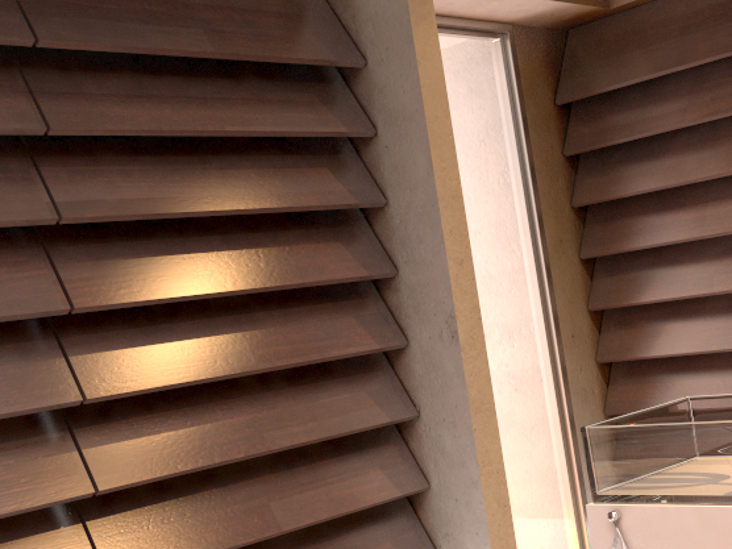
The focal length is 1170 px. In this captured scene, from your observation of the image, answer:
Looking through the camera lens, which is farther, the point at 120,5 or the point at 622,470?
the point at 120,5

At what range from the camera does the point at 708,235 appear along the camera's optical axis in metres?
3.86

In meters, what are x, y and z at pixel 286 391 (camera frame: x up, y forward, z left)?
(-0.29, 2.87, 0.20)

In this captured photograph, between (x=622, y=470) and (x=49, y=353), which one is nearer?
(x=622, y=470)

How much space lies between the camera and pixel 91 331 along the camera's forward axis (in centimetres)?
253

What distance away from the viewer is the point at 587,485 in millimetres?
4098

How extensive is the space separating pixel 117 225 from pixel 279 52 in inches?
24.9

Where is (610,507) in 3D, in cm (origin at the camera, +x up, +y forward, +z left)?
(-37, 188, -39)

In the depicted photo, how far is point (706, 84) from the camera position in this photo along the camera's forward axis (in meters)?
3.90

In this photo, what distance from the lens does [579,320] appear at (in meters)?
4.20

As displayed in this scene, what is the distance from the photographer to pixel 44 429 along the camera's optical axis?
2.42m

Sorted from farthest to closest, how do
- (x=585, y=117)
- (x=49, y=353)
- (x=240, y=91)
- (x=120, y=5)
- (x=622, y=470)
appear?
(x=585, y=117)
(x=240, y=91)
(x=120, y=5)
(x=49, y=353)
(x=622, y=470)

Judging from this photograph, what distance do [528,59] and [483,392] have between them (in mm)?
1619

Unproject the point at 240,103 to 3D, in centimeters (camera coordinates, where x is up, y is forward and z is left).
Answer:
(42, 285, 31)

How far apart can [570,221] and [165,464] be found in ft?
7.07

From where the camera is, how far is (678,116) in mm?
3922

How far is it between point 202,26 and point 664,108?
6.05 ft

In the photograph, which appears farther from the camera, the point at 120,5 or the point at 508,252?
the point at 508,252

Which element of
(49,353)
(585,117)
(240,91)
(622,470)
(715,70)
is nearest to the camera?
(622,470)

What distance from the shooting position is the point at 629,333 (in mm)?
4161

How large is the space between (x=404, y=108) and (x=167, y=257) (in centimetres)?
78

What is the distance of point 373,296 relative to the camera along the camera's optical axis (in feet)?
10.3

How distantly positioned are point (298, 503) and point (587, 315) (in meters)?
1.78
